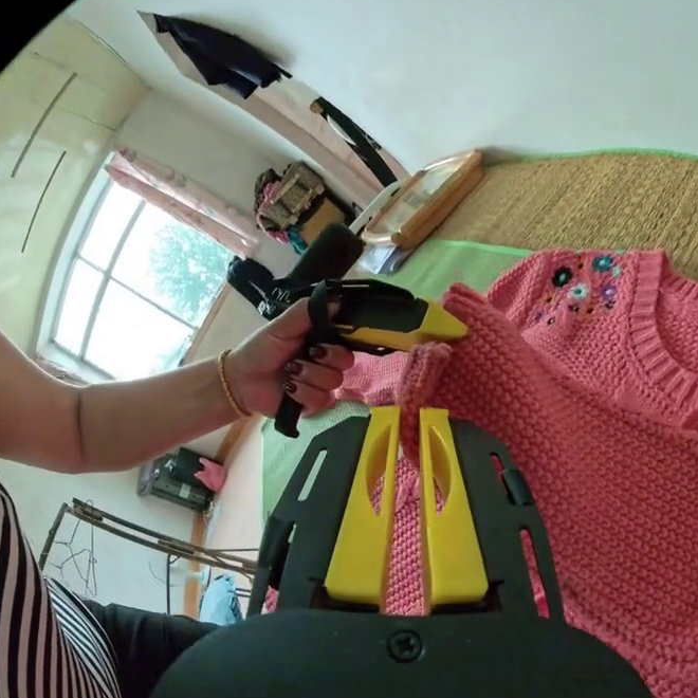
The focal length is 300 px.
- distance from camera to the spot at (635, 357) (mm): 201
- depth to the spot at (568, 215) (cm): 40.1
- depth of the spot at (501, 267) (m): 0.471
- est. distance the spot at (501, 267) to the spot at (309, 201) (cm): 261.1
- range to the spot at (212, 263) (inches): 149.2
